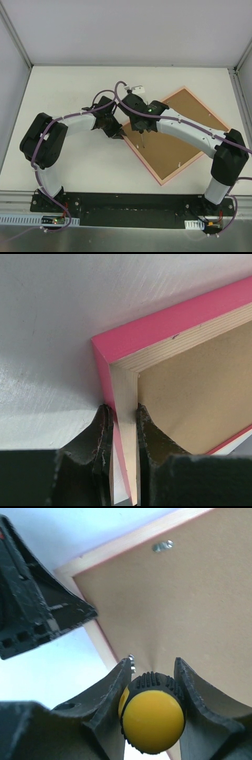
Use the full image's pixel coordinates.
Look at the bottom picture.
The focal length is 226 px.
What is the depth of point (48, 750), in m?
0.041
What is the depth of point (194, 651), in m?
0.281
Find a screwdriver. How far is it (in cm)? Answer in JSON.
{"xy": [152, 717], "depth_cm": 8.8}
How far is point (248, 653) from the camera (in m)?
0.289
